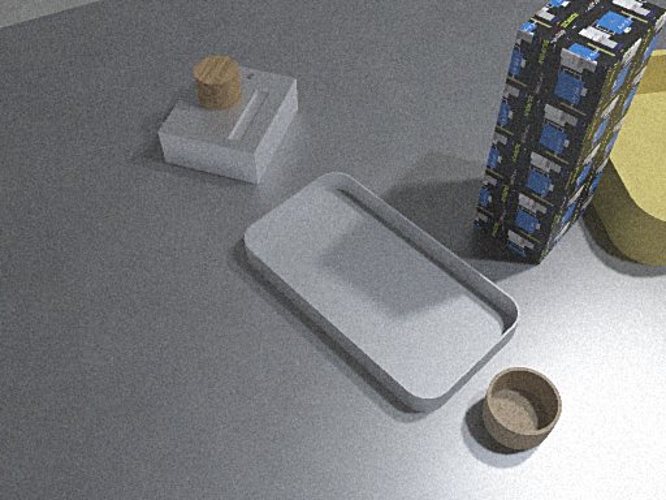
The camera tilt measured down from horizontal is 52 deg.
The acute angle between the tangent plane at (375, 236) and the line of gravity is 90 deg.
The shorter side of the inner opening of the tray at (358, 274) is 12.7 centimeters.
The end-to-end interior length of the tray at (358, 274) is 23.6 centimeters.
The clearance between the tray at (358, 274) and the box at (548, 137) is 5.5 centimeters.
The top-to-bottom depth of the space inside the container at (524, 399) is 2.8 centimeters.
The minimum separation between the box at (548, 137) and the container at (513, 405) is 12.9 centimeters.
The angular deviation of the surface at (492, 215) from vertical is 0 deg.
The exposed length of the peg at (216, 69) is 3.4 centimeters.
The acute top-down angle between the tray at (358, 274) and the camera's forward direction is 43 deg.
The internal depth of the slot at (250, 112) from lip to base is 0.7 centimeters.
